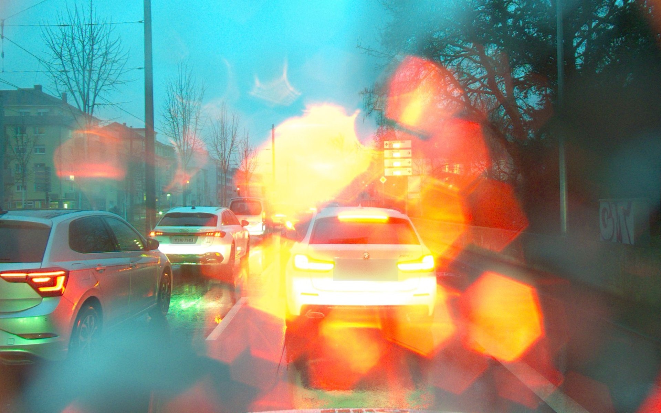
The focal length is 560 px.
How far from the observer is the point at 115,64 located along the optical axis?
14149mm

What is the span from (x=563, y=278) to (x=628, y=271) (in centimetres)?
238

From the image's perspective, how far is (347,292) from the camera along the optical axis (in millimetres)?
6058

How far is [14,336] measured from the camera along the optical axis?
4.36 meters

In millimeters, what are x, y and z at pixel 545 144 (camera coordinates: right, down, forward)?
(5789, -1553, 15375)

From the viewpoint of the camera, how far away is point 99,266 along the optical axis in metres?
5.24

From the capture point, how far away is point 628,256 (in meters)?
8.60

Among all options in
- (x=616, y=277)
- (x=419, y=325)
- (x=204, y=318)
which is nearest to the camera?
(x=419, y=325)

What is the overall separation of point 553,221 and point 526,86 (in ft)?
11.8

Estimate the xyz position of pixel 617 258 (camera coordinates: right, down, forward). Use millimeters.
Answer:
(4528, 848, 8942)

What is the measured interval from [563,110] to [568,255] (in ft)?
16.9

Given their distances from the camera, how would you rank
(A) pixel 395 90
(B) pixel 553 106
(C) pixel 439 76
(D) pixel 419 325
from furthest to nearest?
(A) pixel 395 90 → (C) pixel 439 76 → (B) pixel 553 106 → (D) pixel 419 325

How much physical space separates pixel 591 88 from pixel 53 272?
12912mm

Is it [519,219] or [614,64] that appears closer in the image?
[614,64]

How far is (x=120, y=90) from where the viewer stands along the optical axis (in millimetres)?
14404

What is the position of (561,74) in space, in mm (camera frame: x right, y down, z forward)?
(5010, -2731, 12330)

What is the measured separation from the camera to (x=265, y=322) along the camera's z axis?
5.91 meters

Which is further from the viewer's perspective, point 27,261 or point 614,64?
point 614,64

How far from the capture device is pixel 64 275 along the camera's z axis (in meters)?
4.64

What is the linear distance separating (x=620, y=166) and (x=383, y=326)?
10154 mm

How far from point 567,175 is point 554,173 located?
15.9 inches

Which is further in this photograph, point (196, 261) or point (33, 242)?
point (196, 261)

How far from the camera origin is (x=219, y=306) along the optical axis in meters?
11.9
